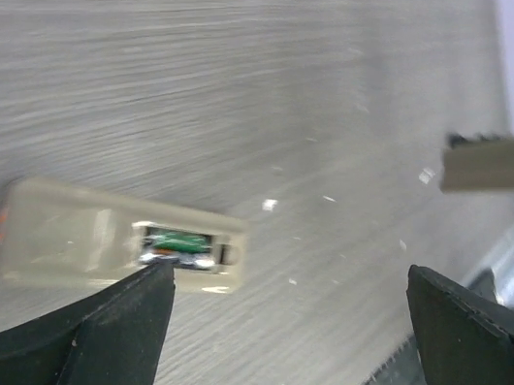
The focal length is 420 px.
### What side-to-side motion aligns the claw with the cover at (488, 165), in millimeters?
Just about 87 mm to the right.

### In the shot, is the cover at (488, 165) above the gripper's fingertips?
Yes.

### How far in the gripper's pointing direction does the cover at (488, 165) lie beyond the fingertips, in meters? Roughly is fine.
0.05 m ahead.

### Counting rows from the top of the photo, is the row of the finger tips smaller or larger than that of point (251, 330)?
The row number is smaller for the finger tips.

